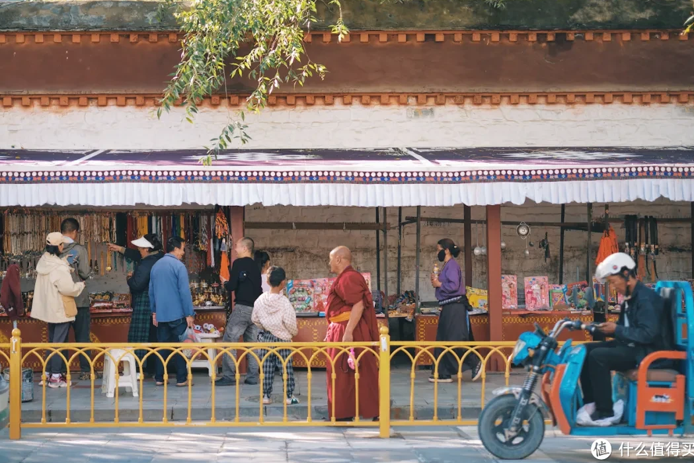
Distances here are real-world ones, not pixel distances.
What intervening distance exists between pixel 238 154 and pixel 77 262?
2.46 meters

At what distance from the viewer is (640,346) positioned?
685cm

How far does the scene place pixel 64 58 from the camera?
11974mm

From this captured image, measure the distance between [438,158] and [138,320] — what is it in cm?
428

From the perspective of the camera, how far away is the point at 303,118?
479 inches

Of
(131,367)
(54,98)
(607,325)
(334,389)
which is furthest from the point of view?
(54,98)

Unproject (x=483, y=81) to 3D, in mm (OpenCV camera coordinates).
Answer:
(1964, -2164, 12260)

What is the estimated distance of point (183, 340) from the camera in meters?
10.1

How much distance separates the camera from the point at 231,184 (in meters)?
9.89

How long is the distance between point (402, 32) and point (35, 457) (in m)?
7.73

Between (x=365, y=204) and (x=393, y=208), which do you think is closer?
(x=365, y=204)

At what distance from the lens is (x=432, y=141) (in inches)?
482

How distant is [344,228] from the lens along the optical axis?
41.0 ft

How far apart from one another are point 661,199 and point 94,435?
9.37 metres

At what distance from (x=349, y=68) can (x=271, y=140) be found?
1519 millimetres

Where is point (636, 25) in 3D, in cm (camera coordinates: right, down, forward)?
(417, -297, 1229)

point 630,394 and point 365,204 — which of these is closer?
point 630,394

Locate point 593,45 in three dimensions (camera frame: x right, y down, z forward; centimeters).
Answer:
(357, -269, 1236)

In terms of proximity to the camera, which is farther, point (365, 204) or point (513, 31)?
point (513, 31)

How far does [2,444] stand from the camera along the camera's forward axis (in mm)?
7441

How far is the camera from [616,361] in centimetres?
680

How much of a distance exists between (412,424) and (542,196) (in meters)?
3.55

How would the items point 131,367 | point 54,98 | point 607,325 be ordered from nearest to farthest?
point 607,325
point 131,367
point 54,98
